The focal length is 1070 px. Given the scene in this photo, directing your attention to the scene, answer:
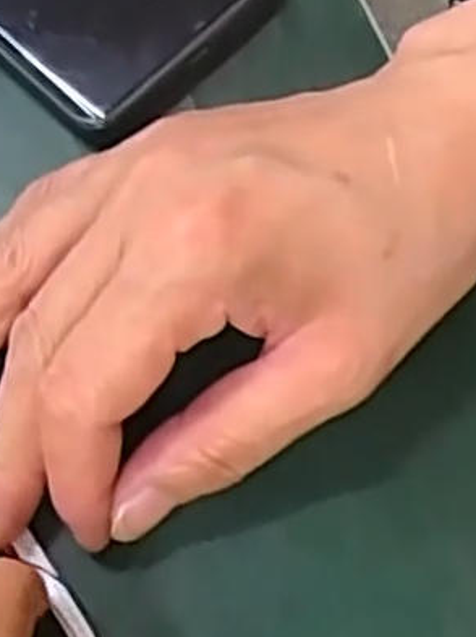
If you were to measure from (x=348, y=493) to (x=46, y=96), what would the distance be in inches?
5.27

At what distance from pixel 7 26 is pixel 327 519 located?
0.162m

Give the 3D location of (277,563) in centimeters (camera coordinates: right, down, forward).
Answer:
(0.9, 5.7, 25.9)

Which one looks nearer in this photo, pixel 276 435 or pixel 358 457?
pixel 276 435

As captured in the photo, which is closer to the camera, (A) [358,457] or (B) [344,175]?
(B) [344,175]

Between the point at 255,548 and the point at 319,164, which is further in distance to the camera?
the point at 255,548

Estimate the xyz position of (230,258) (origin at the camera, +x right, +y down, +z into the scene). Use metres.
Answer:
(-0.002, -0.012, 0.216)

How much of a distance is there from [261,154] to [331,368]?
0.161ft

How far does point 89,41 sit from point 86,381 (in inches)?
4.55

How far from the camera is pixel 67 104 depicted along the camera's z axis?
0.952 ft

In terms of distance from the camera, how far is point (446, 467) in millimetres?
265

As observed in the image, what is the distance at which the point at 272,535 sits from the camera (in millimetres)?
260

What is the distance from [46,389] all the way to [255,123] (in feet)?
0.244

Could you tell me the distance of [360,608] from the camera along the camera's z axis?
0.256m

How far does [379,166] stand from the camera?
0.230m

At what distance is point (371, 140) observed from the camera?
0.768ft

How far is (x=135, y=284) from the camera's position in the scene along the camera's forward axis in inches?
8.61

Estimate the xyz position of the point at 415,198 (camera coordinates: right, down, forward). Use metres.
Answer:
(0.038, -0.026, 0.229)

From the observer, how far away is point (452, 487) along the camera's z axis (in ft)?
0.866

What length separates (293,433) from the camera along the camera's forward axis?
0.242m
